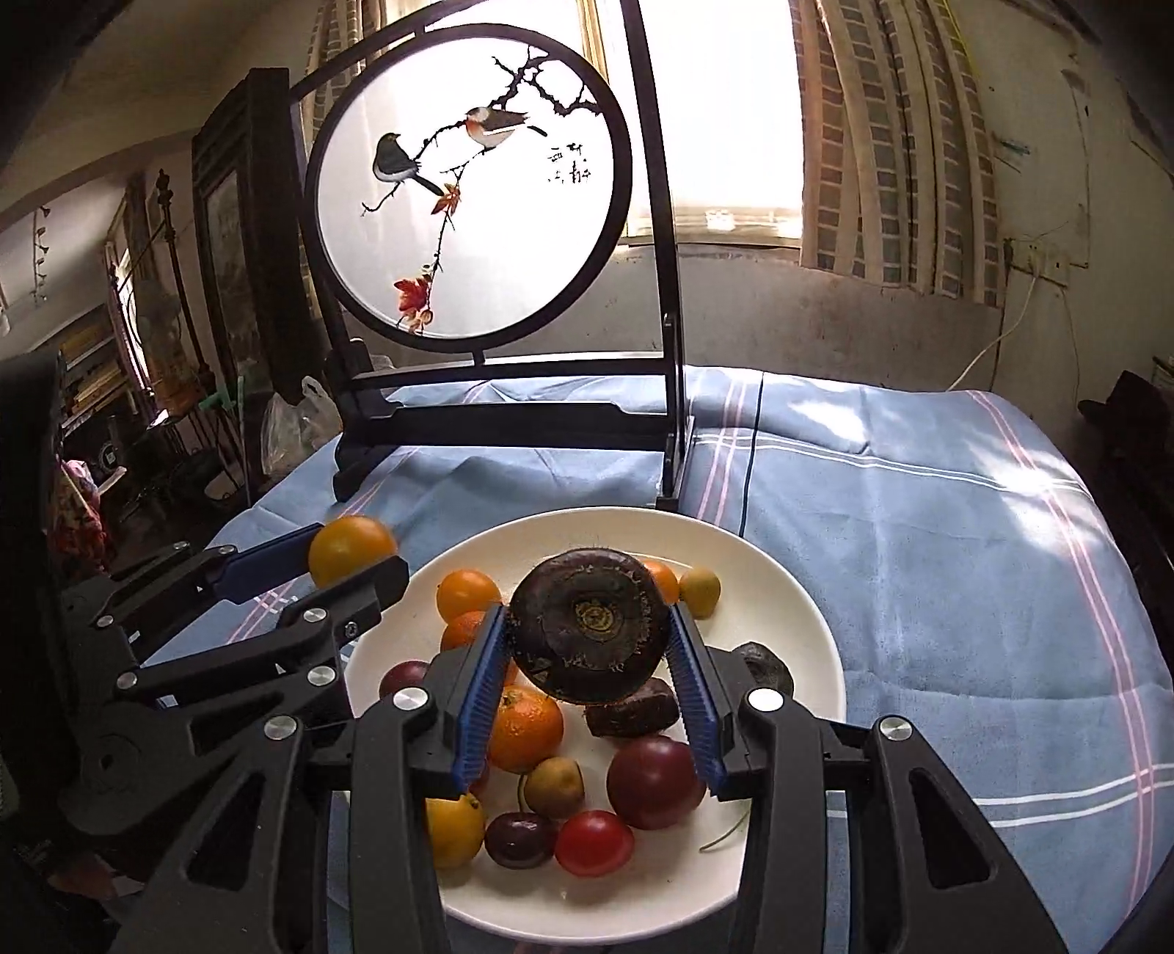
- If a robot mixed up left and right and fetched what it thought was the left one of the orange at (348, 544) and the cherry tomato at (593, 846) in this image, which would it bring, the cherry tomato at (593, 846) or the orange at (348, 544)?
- the cherry tomato
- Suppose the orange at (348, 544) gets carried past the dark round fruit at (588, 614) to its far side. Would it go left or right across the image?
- right
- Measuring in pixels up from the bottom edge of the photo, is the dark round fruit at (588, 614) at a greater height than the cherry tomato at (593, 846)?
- yes
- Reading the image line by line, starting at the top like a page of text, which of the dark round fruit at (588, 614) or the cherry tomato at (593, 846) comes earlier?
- the dark round fruit
